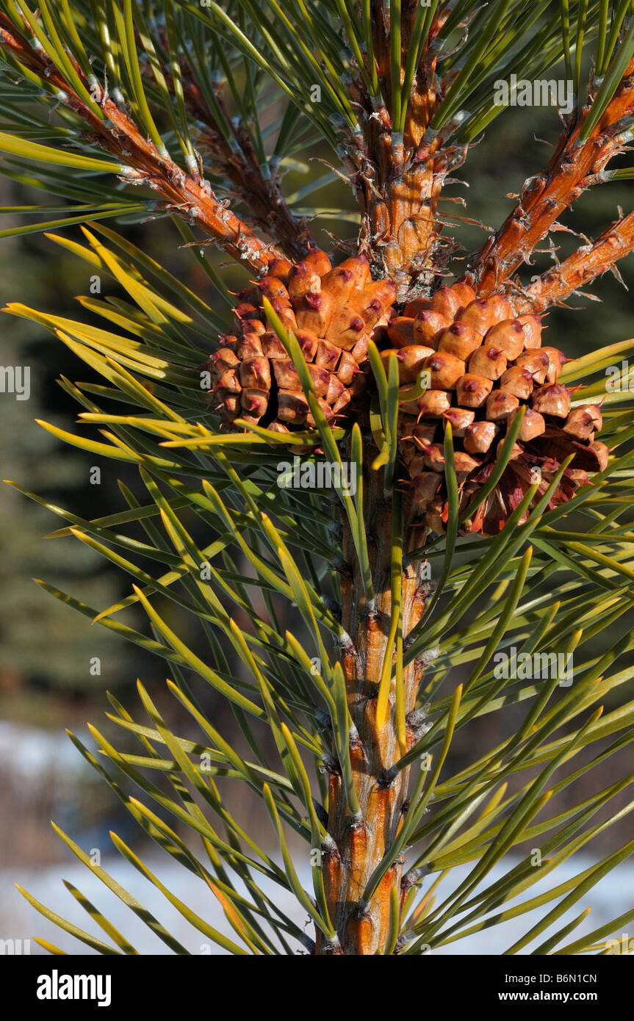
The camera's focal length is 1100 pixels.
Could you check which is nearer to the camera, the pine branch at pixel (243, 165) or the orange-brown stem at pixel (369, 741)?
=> The orange-brown stem
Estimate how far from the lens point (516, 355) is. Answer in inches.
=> Approximately 8.2 inches
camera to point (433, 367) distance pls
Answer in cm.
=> Approximately 20.7 centimetres
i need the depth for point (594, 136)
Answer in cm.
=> Approximately 22.7 centimetres
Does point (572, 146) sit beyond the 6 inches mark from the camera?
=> Yep
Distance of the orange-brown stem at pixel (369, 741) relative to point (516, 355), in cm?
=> Approximately 8.6 centimetres
